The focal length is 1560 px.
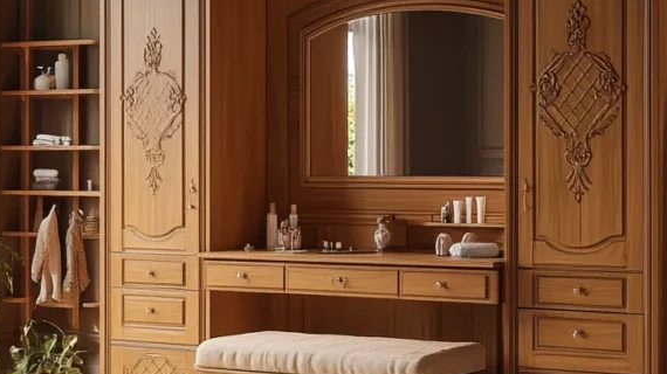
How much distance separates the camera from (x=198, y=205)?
6.85 m

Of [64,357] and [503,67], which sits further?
[64,357]

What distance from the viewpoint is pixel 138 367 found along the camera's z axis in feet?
23.0

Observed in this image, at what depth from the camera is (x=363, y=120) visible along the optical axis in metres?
7.04

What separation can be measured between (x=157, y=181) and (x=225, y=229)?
1.22 feet

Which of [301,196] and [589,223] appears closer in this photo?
[589,223]

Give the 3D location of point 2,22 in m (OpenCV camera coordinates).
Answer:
(-1.74, -0.86, 8.19)

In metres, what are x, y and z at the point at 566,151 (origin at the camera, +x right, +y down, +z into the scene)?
(0.90, -0.14, 6.05)

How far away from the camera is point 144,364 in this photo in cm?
701

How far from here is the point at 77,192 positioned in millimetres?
7939

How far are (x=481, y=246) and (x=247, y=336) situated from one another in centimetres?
102

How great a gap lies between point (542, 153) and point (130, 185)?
1.98 meters

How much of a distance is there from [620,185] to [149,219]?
219cm

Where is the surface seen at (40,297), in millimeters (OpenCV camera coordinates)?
(-1488, 561, 7906)

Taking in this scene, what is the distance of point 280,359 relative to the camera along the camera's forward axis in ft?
19.9

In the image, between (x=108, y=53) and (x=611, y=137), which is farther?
(x=108, y=53)

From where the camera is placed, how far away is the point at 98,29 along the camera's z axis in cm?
794

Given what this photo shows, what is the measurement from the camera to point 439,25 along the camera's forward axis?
6.79 meters

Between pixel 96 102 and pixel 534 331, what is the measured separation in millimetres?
2928

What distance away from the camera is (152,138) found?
6.97m

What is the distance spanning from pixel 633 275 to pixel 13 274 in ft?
11.9
